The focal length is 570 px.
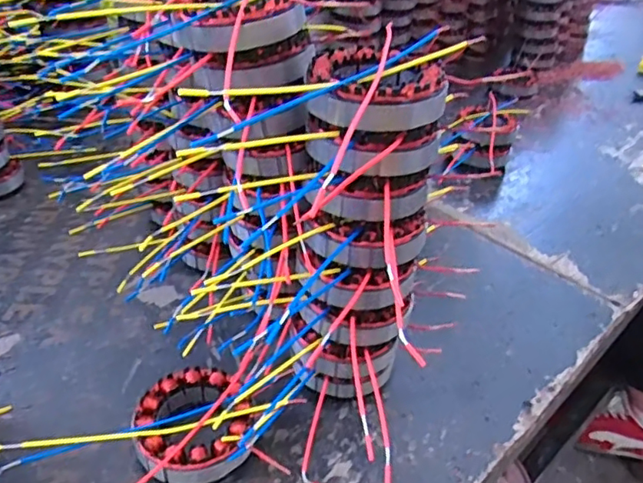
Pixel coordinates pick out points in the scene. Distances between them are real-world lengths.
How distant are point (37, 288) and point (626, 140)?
855 millimetres

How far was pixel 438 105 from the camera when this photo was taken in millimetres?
350

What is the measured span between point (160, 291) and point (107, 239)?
109 mm

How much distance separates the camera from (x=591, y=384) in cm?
101.4

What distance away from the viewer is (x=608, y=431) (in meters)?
1.019

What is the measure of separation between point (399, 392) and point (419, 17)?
2.541 ft

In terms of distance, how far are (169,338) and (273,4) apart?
0.296 metres

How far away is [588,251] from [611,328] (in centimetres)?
12.0

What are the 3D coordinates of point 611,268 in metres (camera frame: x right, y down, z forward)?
(0.315, 0.030, 0.622)

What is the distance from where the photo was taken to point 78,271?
580mm

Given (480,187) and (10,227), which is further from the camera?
(480,187)

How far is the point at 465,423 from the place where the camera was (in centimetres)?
45.5

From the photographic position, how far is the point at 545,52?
1147 millimetres

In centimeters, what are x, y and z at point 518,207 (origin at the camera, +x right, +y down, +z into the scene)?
(25.0, -4.3, 72.8)

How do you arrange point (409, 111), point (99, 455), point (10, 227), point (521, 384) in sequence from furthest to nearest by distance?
1. point (10, 227)
2. point (521, 384)
3. point (99, 455)
4. point (409, 111)

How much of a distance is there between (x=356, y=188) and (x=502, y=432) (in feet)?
0.766

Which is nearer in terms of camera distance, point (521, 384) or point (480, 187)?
point (521, 384)

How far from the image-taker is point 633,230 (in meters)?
0.694

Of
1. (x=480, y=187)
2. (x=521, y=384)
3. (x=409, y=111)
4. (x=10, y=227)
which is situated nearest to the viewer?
(x=409, y=111)

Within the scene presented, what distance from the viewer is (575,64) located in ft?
3.855

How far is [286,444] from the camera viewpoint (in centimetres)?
43.2

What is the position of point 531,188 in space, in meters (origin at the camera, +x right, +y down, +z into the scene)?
(0.282, -0.072, 0.772)

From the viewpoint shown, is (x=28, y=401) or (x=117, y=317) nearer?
(x=28, y=401)
